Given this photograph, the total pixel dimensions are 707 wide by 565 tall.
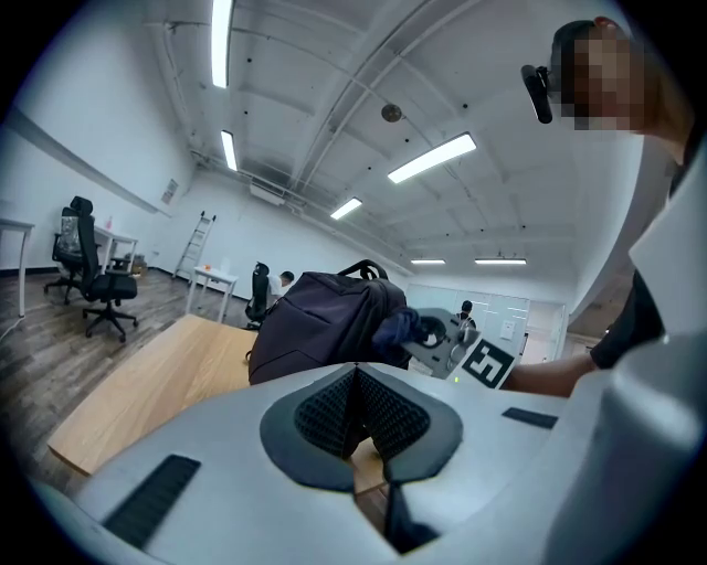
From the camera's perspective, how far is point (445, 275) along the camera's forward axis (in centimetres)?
534.8

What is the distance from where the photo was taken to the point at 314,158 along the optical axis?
2.96 metres

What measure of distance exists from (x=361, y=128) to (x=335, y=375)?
10.666ft

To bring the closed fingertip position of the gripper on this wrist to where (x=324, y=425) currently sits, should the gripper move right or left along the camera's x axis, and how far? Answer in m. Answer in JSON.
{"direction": "left", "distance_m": 0.025}

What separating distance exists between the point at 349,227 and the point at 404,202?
1800 mm

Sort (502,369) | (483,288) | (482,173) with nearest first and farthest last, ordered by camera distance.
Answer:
1. (502,369)
2. (482,173)
3. (483,288)

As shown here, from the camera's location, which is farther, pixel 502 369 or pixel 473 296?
pixel 473 296

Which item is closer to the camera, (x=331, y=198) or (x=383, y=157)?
(x=383, y=157)

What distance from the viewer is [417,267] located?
6.22 m

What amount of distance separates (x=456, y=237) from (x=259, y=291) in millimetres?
5015

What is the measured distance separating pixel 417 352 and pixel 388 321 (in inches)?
2.78

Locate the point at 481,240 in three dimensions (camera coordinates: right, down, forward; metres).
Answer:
(3.338, -1.122, 3.753)

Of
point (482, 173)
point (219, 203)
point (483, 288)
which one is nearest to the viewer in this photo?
point (482, 173)

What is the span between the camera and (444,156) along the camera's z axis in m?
1.44

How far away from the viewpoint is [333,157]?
115.85 inches

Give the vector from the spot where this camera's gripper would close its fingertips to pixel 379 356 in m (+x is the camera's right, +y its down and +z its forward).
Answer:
(0.035, 0.077, 0.165)

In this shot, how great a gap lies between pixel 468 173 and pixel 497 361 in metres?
3.48

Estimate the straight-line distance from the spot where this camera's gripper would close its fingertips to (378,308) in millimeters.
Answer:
172

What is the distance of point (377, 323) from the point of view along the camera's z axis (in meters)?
0.27

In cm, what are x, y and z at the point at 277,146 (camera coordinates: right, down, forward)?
(-156.1, -277.1, 266.7)

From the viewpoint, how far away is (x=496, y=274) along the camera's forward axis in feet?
13.30

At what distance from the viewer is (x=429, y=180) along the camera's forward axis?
289.8 cm

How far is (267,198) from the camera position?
382.6cm

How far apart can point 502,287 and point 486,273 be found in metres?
0.65

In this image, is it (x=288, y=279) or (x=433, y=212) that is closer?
(x=288, y=279)

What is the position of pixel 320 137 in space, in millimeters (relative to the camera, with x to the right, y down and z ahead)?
(-596, -2561, 2376)

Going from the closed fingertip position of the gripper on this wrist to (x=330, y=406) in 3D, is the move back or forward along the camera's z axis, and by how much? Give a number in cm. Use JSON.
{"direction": "back", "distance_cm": 2.9}
